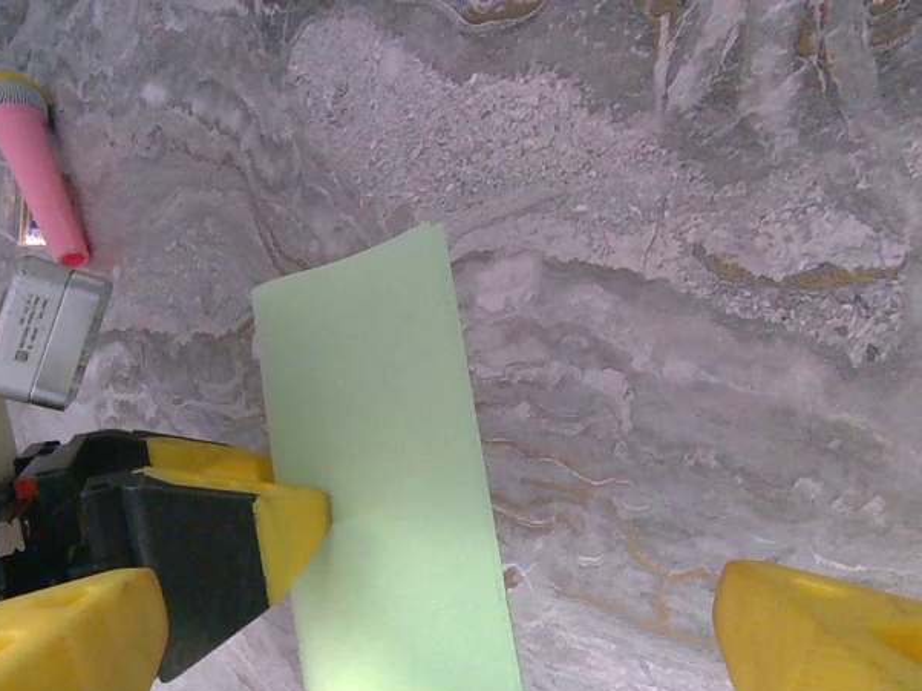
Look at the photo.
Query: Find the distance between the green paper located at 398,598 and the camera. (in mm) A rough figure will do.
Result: 214
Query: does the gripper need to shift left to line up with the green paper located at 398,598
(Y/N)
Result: Y
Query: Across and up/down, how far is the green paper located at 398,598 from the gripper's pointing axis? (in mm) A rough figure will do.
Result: 13 left / 94 down
